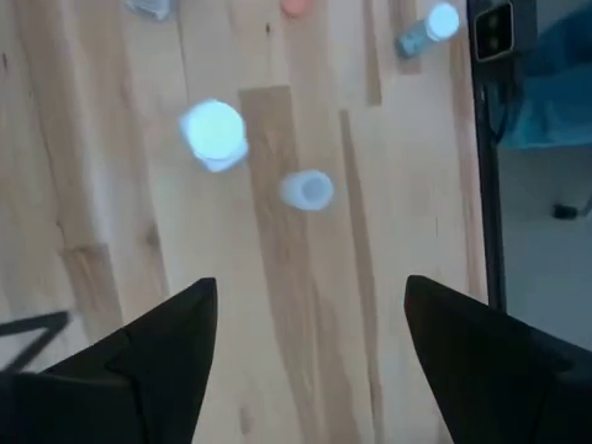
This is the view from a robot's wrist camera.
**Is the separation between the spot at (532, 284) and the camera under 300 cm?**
Yes.

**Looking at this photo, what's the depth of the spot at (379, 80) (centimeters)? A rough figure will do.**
38

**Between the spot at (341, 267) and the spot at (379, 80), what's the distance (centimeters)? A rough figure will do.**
18

